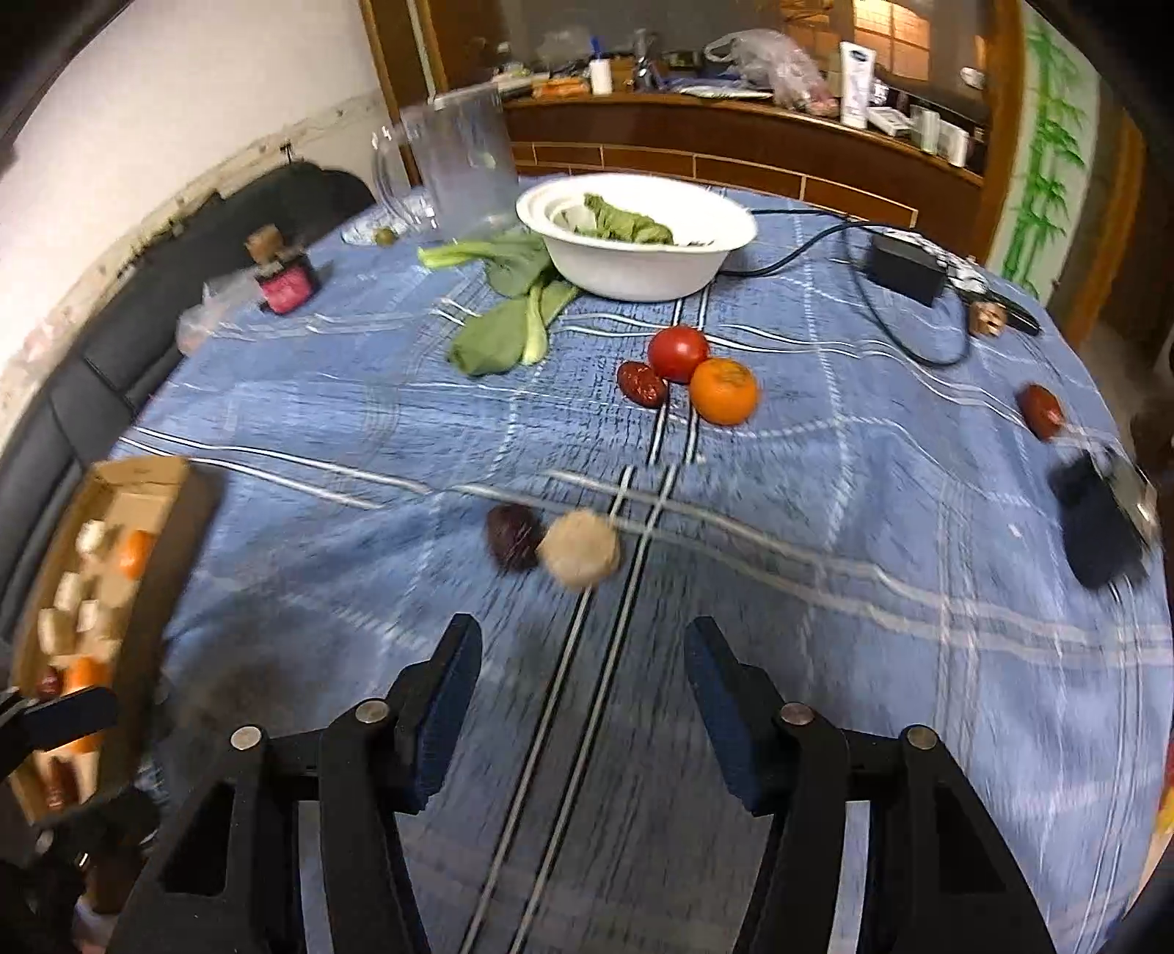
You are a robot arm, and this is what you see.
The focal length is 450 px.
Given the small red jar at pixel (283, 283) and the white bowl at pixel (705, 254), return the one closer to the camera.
The nearer one is the white bowl.

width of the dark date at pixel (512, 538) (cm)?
About 2.1 cm across.

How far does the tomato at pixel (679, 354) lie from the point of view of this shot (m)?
About 0.205 m.

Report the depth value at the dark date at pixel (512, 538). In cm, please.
The dark date at pixel (512, 538) sits about 16.5 cm away.

